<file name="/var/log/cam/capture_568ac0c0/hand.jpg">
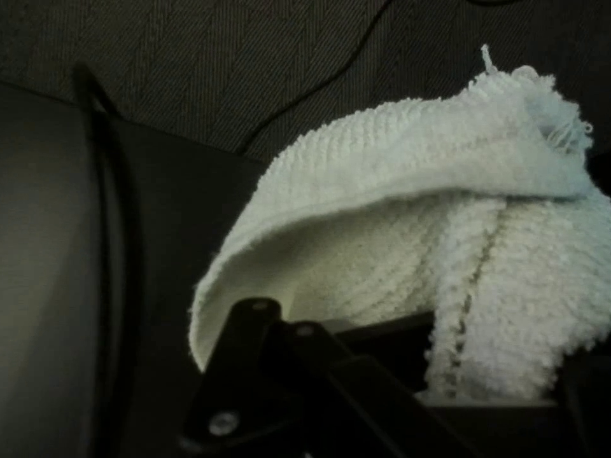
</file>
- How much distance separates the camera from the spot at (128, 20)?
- 105.0 centimetres
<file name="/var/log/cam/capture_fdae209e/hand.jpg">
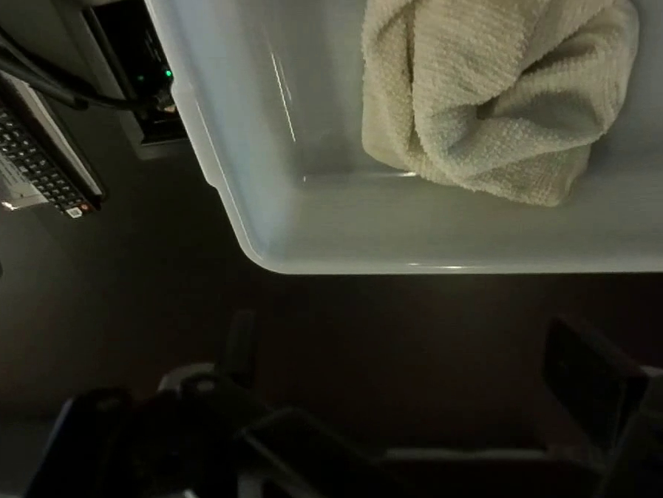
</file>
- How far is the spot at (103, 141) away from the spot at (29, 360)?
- 53.8 centimetres
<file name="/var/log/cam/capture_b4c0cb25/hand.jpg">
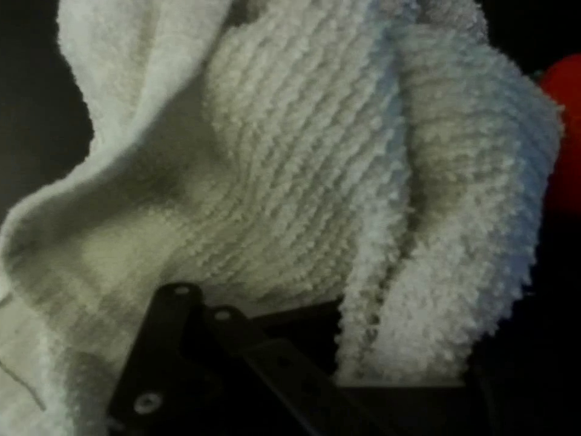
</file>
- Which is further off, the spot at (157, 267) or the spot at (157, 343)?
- The spot at (157, 267)
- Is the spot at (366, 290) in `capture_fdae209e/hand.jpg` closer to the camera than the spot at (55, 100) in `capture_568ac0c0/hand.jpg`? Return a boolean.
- False
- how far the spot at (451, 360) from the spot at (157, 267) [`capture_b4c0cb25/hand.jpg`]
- 8.0 centimetres
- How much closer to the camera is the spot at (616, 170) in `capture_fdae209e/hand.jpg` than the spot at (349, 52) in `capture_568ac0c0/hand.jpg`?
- 61.0 centimetres
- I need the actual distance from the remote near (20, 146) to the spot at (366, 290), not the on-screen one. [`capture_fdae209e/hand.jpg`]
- 38.3 centimetres
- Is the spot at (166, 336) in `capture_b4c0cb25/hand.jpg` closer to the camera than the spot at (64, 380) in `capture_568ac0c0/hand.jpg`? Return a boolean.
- True
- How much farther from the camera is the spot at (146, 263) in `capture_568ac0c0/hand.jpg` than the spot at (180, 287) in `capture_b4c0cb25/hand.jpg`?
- 11.6 centimetres
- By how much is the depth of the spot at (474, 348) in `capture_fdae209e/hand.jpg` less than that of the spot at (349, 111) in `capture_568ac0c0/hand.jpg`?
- 38.6 centimetres
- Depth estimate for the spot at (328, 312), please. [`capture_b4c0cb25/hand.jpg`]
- 11.7 centimetres
